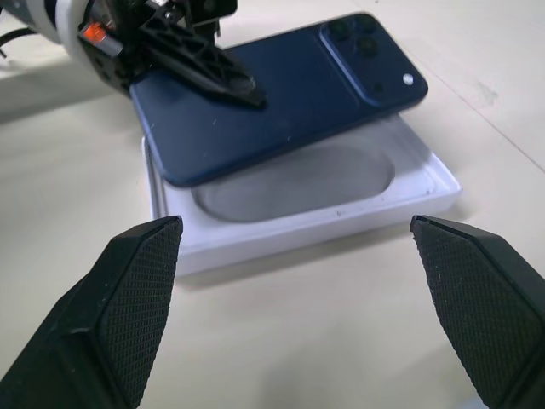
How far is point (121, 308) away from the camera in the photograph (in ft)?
0.205

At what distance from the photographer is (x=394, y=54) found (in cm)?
20.7

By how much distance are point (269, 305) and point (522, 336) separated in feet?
0.395

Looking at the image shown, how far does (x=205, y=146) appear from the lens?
0.164 m

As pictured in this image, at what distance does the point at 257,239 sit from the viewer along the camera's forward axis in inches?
7.05

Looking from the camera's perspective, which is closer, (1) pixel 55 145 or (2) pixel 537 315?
(2) pixel 537 315

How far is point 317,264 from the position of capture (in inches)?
7.22

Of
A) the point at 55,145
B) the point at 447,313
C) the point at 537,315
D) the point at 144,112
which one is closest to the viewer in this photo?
the point at 537,315

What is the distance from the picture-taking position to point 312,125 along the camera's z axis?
177 millimetres

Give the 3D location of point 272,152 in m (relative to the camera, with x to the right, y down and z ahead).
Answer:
(0.002, -0.026, 0.170)

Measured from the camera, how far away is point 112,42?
0.545 feet

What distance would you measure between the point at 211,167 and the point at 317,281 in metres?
0.080

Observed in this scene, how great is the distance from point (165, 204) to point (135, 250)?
12.5 centimetres

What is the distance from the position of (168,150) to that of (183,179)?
1.7 cm

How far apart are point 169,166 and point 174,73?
0.053 metres

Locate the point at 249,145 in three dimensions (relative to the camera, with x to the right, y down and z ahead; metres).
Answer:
(-0.009, -0.029, 0.167)

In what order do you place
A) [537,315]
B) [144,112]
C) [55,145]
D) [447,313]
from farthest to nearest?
[55,145] → [144,112] → [447,313] → [537,315]

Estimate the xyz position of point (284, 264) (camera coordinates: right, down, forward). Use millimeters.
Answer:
(9, 33, 182)

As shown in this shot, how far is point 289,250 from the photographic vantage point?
0.188 meters

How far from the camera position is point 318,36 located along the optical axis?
20.8 centimetres

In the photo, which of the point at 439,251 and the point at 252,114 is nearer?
the point at 439,251

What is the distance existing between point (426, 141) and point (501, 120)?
0.268ft

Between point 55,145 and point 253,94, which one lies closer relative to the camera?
point 253,94
